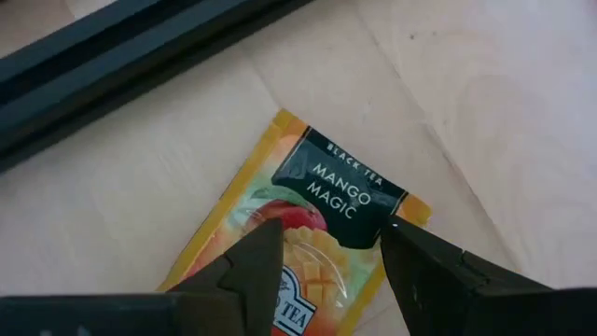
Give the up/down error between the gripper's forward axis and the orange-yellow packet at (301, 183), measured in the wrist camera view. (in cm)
up: 1.5 cm
